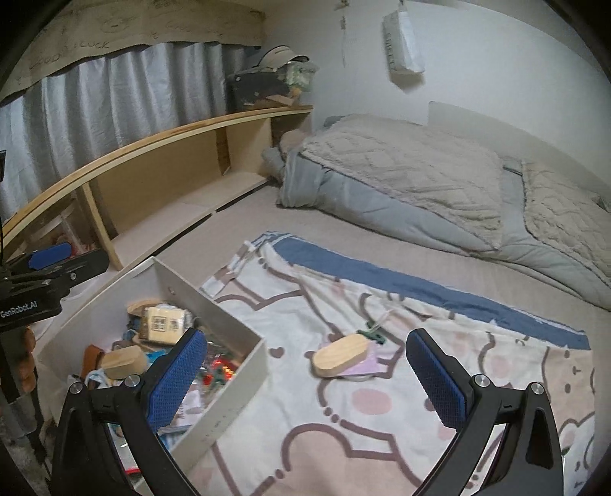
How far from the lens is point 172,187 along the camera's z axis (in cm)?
77.9

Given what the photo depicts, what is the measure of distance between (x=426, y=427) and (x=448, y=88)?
1.108 m

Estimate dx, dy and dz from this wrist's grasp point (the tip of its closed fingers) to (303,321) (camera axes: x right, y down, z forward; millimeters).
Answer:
(-8, 70, 285)

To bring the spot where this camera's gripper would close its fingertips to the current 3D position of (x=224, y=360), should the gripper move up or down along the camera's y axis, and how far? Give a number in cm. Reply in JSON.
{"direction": "down", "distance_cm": 9.7}

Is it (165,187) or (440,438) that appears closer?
(440,438)

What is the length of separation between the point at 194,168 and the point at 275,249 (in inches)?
23.59

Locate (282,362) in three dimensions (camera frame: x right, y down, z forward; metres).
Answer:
(-0.040, 0.161, 0.355)

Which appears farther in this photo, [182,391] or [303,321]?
[303,321]

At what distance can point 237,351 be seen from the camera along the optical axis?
328 mm

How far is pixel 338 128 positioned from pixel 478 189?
51.5 cm

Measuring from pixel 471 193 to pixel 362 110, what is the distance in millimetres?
636

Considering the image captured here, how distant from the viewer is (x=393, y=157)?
0.643 m

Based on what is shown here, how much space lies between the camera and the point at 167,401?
63mm

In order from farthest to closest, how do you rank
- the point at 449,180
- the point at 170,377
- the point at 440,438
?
1. the point at 449,180
2. the point at 440,438
3. the point at 170,377

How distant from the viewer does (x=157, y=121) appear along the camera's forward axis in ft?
2.033

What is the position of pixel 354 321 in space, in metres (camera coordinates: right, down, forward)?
(0.084, 0.106, 0.409)

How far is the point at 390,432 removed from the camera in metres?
0.249

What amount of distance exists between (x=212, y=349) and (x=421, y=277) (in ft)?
1.528

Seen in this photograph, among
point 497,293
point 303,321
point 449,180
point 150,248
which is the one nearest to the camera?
point 303,321

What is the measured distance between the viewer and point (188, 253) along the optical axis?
570 millimetres

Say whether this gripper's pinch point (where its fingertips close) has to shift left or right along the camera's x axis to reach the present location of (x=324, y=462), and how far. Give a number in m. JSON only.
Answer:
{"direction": "right", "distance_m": 0.021}

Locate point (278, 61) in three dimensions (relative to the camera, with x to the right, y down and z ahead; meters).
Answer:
(-0.122, -0.837, 0.711)

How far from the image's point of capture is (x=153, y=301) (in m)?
0.376

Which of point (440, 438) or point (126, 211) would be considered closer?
point (440, 438)

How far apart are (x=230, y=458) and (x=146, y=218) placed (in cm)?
78.8

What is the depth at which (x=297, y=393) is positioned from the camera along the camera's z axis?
311 mm

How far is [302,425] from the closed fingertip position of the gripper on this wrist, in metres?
0.235
